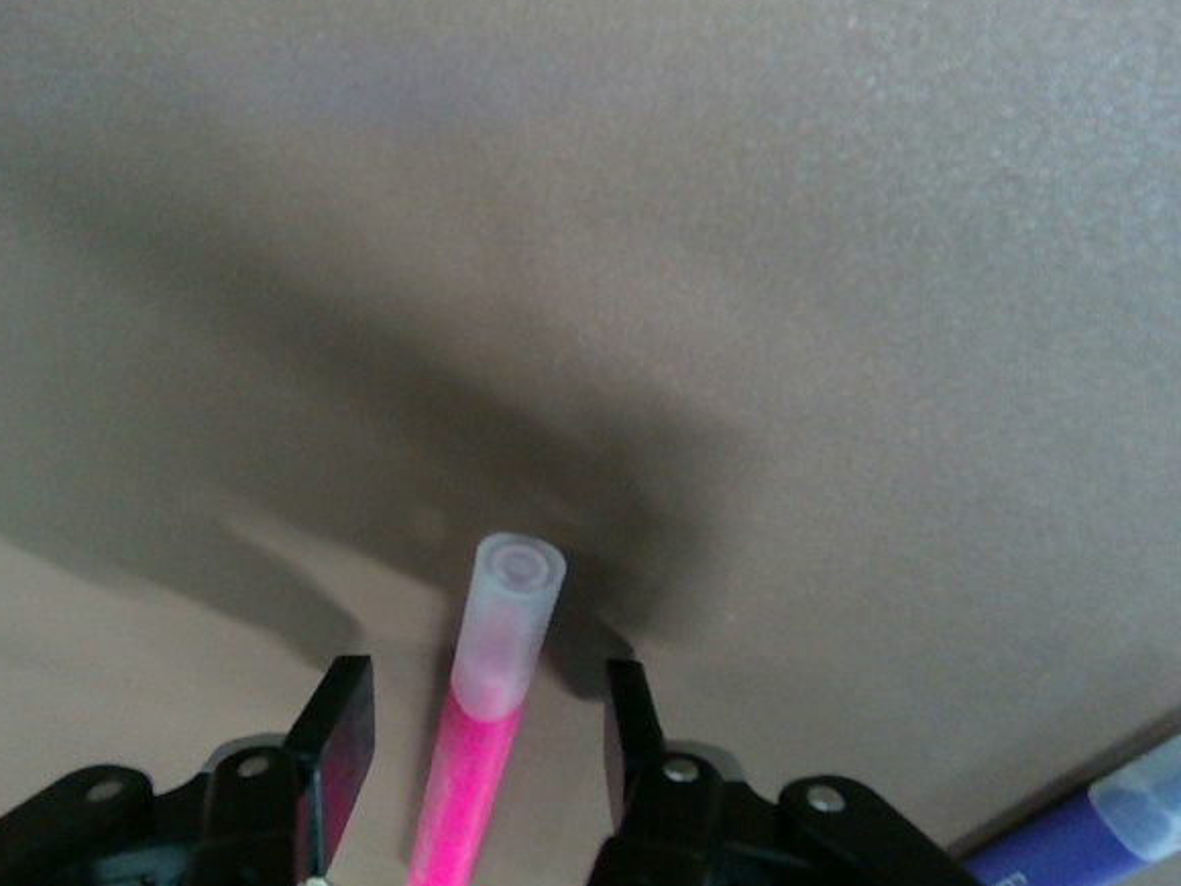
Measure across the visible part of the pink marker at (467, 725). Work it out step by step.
Actual span ≈ 1.5 cm
Edge pixels: (441, 719), (514, 736)
Span in the image = √((514 − 441)² + (736 − 719)²) = 75 px
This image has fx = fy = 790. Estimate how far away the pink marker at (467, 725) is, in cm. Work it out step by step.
Depth = focal length × actual span ÷ span in the image = 790 × 1.5 ÷ 75 = 15.8 cm
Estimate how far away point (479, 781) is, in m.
0.161
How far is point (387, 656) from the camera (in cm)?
15.7
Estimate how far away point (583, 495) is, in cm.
12.8
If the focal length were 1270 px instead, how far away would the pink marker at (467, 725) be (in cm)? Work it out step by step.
Depth = focal length × actual span ÷ span in the image = 1270 × 1.5 ÷ 75 = 25.4 cm
